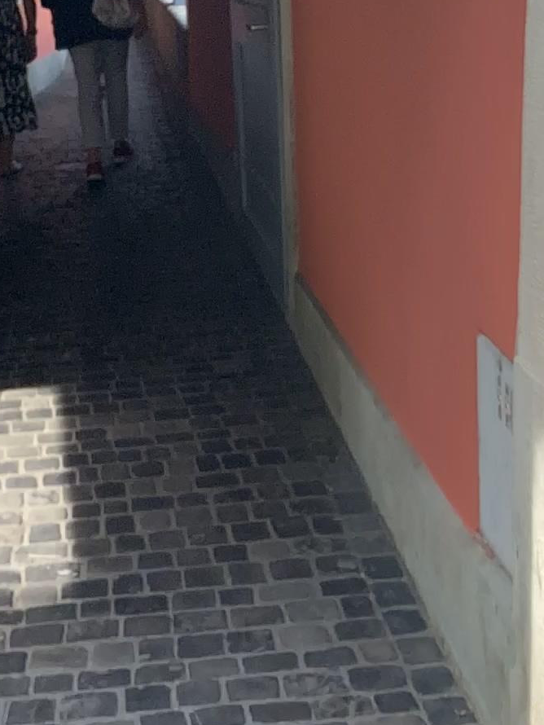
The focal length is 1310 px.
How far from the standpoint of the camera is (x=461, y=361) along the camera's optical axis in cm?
236

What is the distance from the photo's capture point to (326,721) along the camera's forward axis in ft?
8.04

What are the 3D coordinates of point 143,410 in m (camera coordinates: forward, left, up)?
(3.95, 0.39, -0.14)

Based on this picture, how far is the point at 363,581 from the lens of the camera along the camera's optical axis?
9.69 ft

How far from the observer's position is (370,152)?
3120mm

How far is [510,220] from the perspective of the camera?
2093mm

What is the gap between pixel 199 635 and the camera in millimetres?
2742

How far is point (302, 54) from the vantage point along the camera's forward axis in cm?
389

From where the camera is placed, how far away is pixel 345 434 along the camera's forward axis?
3.63 m

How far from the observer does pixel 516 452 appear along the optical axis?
7.09 feet
